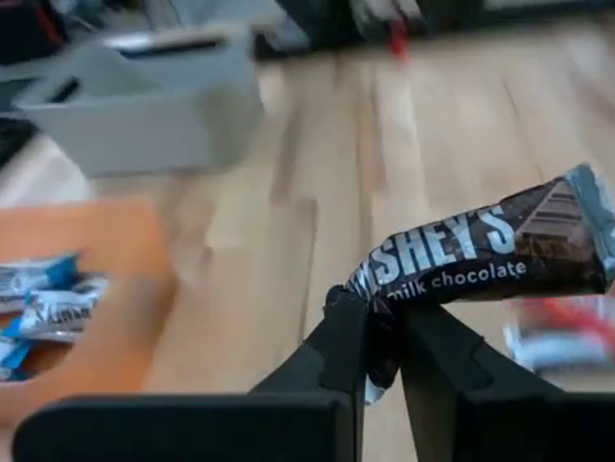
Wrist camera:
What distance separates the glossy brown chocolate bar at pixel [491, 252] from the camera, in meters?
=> Maybe 0.09 m.
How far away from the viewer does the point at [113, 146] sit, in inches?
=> Maybe 15 in.
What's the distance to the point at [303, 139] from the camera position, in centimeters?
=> I'd estimate 41 cm.
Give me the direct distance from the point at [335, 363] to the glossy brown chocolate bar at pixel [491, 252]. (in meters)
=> 0.04 m or so.
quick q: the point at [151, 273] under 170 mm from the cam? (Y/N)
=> N
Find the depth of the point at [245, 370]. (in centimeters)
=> It's roughly 25 cm from the lens.
